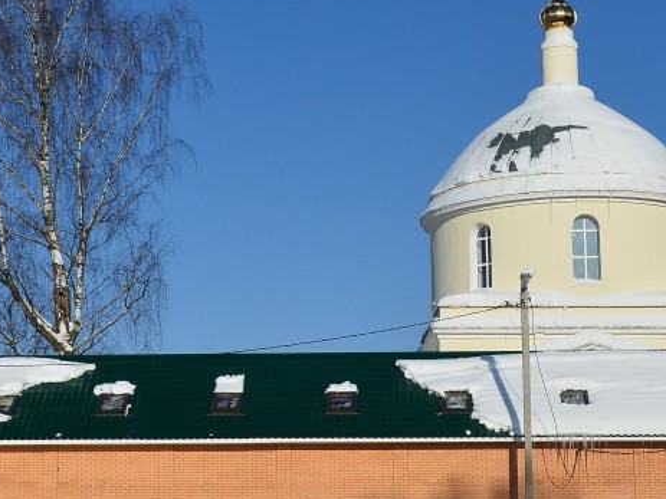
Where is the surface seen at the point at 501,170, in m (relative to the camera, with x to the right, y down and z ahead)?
(3.95, -1.87, 40.32)

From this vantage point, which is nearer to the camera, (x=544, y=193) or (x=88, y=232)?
(x=88, y=232)

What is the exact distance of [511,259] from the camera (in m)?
39.5

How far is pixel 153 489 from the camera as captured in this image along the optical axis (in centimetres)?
2964

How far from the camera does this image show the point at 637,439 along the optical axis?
29.9 metres

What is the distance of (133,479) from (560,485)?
24.2 ft

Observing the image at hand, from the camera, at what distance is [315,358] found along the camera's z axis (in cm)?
3257

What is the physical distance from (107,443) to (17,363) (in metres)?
3.27

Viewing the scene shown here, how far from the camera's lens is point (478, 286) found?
40.2m

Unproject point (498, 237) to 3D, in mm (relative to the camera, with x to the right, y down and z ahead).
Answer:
(3832, -276, 39884)

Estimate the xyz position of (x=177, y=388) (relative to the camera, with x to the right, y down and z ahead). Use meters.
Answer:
(-2.85, 2.56, 31.24)

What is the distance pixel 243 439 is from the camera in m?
29.7

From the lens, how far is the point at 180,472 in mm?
29701

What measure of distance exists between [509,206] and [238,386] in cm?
1095

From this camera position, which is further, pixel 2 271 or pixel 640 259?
pixel 640 259

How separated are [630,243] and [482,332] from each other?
406cm

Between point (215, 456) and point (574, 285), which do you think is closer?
point (215, 456)

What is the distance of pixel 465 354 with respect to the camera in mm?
33146

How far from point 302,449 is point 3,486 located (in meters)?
5.25

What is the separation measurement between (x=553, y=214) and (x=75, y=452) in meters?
14.3

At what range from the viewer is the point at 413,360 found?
106 feet
